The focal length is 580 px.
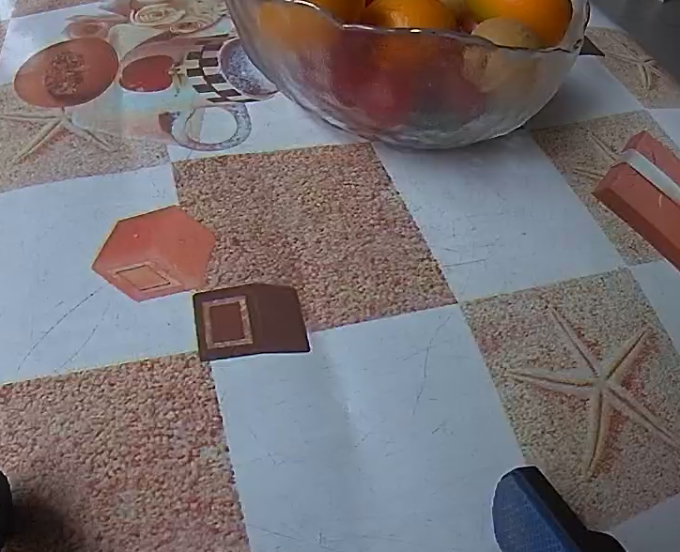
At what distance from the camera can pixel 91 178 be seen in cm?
16.0

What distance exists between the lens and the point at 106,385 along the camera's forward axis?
120 millimetres

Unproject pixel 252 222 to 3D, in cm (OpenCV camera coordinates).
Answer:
(-2.4, -1.4, 15.6)

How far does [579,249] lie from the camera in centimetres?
16.6

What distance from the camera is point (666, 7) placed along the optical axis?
74.30 inches

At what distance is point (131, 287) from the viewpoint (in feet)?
0.451

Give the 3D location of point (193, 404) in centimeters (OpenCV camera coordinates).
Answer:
(-3.1, 2.8, 12.1)

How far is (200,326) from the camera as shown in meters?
0.134

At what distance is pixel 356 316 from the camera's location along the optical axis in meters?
0.141

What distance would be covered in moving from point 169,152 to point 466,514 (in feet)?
0.432

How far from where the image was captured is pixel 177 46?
0.211m

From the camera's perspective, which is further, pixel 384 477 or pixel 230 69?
pixel 230 69

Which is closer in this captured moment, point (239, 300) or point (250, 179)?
point (239, 300)

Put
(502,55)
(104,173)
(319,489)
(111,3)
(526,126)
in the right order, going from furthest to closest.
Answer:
(111,3), (526,126), (104,173), (502,55), (319,489)

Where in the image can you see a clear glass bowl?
(434, 104)

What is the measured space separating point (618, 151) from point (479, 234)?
3.23 inches

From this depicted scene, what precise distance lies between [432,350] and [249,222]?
0.196ft

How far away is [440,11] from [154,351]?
0.444 feet
